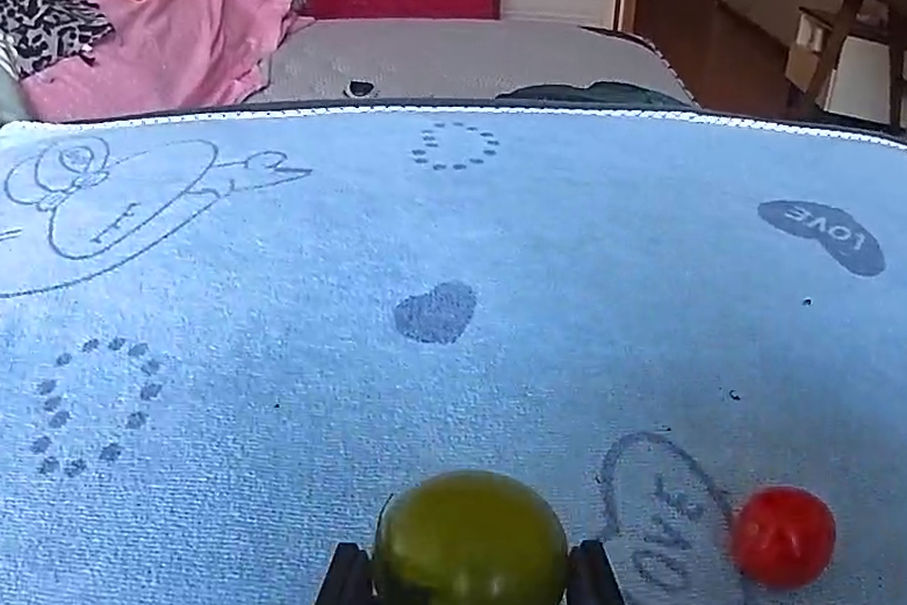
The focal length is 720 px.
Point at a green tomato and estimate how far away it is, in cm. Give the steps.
Location: (466, 548)
Edges: (373, 564), (566, 564)
Size in the image = 566 - 373 = 193 px
Real size: about 3.3 cm
Distance = focal length * real size / size in the image = 720 * 3.3 / 193 = 12.3 cm
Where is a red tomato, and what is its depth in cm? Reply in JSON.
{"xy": [782, 544], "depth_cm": 17.4}
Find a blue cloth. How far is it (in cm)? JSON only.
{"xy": [85, 427], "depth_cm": 21.5}
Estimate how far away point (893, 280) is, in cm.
30.2
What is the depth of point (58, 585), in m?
0.170
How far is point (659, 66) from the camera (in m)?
1.741
